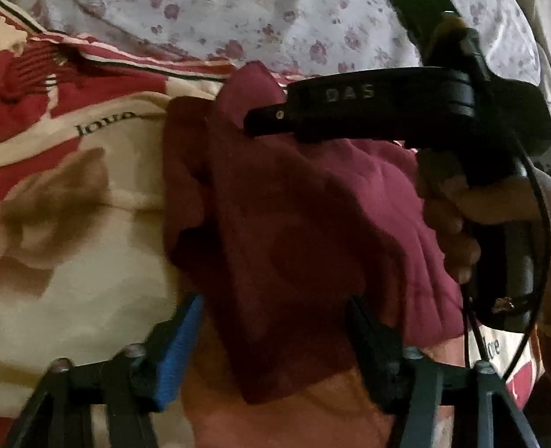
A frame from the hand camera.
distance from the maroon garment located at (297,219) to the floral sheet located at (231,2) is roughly 0.287m
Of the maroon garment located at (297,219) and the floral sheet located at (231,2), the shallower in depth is the maroon garment.
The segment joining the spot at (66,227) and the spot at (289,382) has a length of 0.149m.
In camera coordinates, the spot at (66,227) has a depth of 0.124m.
